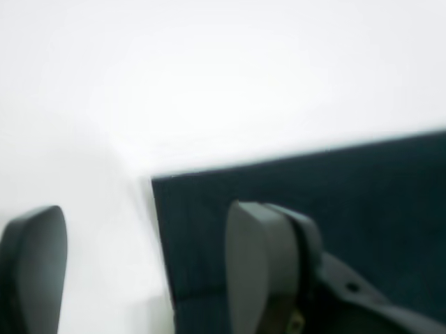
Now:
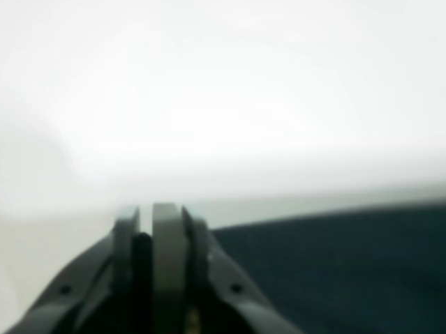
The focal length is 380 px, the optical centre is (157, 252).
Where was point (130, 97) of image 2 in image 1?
out of view
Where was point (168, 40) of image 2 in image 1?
out of view
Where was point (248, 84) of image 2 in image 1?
out of view
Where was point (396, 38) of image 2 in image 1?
out of view
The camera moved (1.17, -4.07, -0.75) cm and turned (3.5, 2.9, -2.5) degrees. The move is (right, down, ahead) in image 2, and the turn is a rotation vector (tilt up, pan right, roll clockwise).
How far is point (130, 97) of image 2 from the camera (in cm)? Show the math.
Match in image 1: out of view, so can't triangulate
Depth by eye ≈ 20.4 cm
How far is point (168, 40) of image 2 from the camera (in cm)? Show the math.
Match in image 1: out of view, so can't triangulate
Depth by eye ≈ 20.3 cm
